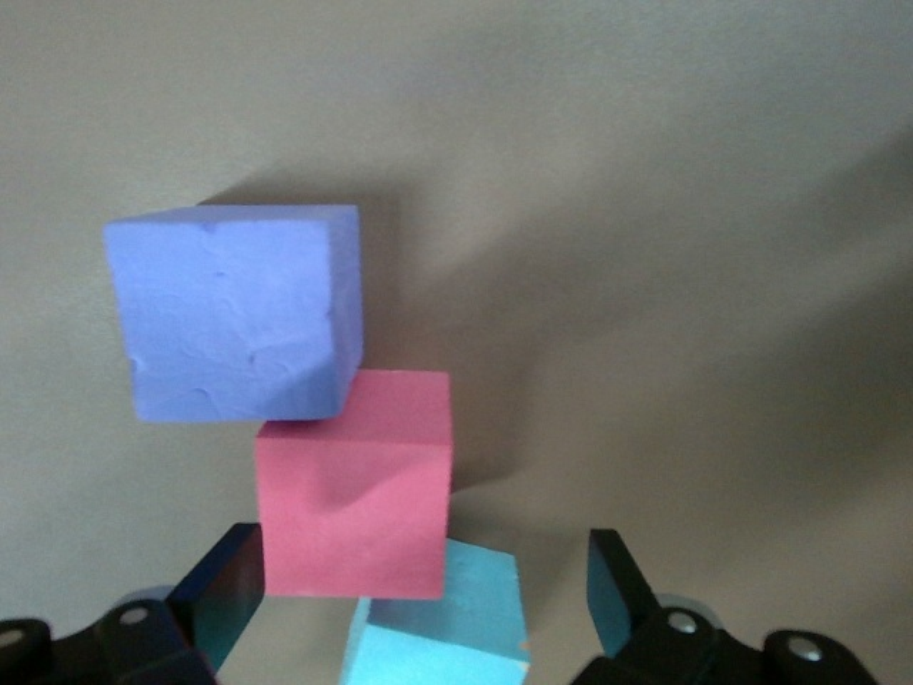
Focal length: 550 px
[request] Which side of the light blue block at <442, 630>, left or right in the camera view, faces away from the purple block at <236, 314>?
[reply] right
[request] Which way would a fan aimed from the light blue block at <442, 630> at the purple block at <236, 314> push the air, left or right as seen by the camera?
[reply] left
